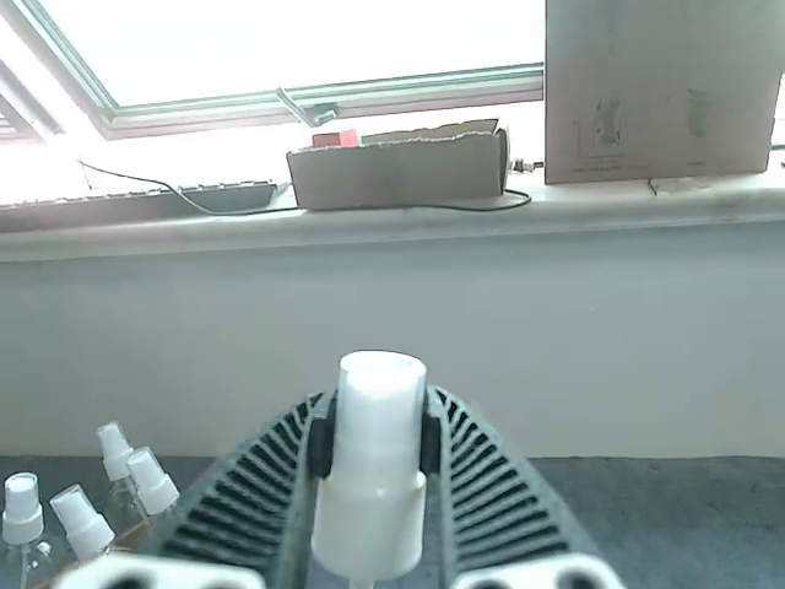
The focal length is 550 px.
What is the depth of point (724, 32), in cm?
42.6
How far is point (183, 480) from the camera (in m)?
0.579
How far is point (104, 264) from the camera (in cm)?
55.7
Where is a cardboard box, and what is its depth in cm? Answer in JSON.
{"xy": [450, 162], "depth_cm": 42.8}
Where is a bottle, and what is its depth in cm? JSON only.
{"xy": [88, 533], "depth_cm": 34.0}
